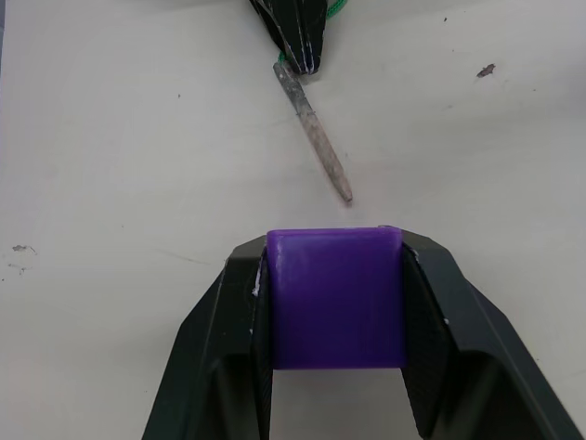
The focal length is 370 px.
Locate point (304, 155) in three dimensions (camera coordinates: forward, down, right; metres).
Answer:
(0.113, -0.020, 0.003)

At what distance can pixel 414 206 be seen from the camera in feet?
0.348

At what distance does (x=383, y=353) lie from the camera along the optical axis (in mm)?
75

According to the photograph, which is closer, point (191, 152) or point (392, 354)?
point (392, 354)

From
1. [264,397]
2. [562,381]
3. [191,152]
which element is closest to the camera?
[264,397]

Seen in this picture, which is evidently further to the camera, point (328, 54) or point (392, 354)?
point (328, 54)

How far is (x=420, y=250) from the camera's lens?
0.249 feet

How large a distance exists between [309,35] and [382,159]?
4.6cm

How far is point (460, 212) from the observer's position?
0.105m

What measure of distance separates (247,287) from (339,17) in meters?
0.107

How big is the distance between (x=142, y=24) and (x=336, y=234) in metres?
0.112

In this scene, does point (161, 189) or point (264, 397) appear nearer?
point (264, 397)

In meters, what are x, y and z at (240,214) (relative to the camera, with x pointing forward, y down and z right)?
(0.108, -0.002, -0.015)

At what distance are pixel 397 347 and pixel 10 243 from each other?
0.374 ft

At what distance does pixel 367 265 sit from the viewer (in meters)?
0.078

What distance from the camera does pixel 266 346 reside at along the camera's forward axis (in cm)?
7.0

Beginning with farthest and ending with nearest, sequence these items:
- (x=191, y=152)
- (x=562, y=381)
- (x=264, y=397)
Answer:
(x=191, y=152)
(x=562, y=381)
(x=264, y=397)

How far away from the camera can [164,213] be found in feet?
0.358

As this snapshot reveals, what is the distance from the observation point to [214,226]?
0.351 ft

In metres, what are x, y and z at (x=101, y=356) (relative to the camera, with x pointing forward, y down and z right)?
(0.097, 0.037, -0.051)

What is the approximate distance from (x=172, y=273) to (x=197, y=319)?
4.2 centimetres

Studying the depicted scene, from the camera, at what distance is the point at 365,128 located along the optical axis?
11.4 cm

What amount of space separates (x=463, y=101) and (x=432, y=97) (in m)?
0.010
